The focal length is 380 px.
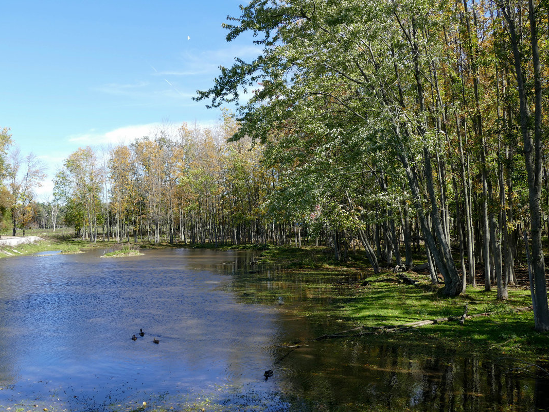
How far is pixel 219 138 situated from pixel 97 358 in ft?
179

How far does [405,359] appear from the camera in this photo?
9.83 meters

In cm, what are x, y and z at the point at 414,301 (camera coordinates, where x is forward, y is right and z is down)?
(1616, 591, 401)

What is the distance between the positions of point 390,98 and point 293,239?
4563 centimetres

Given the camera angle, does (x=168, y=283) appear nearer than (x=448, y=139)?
No

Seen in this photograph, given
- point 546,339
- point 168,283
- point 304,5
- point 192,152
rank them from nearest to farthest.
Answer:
point 546,339 → point 304,5 → point 168,283 → point 192,152

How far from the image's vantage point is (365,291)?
63.5 ft

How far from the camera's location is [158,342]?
485 inches

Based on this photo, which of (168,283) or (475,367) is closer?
(475,367)

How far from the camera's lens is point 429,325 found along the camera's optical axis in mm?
12614

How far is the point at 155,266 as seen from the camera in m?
36.6

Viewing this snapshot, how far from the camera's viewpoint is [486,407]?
7.12m

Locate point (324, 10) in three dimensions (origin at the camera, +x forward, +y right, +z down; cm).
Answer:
(1548, 202, -792)

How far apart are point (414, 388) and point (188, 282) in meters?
20.0

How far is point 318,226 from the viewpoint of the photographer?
73.7 feet

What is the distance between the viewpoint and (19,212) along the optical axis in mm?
67538

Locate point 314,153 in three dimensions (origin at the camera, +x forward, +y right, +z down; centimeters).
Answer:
(1657, 172, -229)

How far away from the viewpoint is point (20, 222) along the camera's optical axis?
2942 inches

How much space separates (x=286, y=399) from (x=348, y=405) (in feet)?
4.19

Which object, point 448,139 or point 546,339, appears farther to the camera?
point 448,139

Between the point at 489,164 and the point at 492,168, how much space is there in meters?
0.37

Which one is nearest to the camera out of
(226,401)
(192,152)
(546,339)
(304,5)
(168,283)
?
(226,401)

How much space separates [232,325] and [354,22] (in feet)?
41.1
